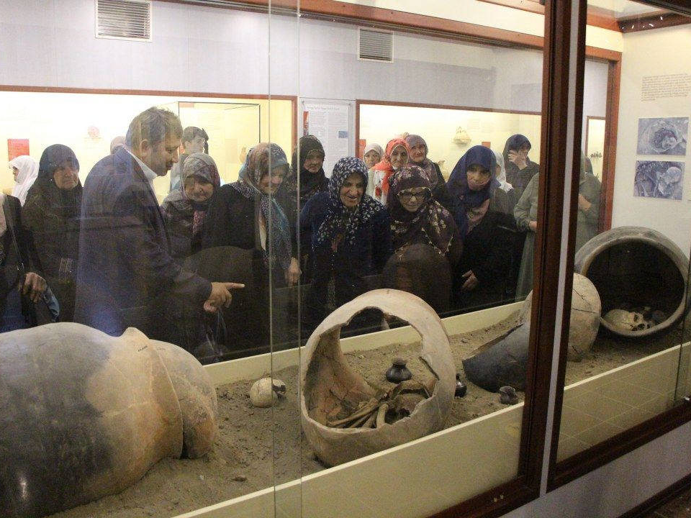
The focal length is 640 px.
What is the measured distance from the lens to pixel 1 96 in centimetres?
139

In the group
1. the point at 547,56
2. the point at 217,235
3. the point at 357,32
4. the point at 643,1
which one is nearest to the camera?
the point at 217,235

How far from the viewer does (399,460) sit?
2.36 m

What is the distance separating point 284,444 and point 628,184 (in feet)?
7.45

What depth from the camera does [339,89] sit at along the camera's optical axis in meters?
2.14

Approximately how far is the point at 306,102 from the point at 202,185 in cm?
49

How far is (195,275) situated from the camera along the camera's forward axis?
1.75 m

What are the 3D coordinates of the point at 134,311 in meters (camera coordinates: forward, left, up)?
(1.64, 0.54, -0.13)

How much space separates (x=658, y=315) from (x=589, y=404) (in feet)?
3.30

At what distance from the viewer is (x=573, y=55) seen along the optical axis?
259 centimetres

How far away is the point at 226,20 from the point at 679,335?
3.26m

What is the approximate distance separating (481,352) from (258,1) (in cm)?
186

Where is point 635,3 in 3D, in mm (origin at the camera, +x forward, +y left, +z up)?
(3019, -1354, 1193)

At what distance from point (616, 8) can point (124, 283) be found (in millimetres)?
2512

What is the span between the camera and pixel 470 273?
2843mm

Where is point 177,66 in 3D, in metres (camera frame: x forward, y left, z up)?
(1.63, 0.43, 0.49)

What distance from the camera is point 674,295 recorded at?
3.82 m

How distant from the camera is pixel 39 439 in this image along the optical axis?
153 centimetres

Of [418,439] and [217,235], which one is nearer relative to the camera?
[217,235]

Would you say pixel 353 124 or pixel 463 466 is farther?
pixel 463 466

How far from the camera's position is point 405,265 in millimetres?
2570

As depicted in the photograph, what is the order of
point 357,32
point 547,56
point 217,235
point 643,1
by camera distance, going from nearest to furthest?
point 217,235 → point 357,32 → point 547,56 → point 643,1

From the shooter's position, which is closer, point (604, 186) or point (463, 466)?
point (463, 466)
